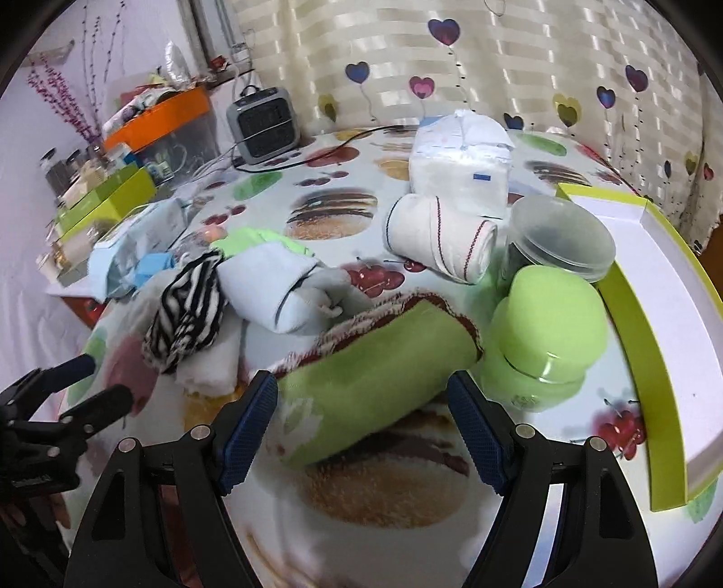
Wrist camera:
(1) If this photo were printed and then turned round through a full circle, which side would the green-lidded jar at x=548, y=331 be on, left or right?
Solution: right
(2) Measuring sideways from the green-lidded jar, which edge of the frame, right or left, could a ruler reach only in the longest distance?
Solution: left
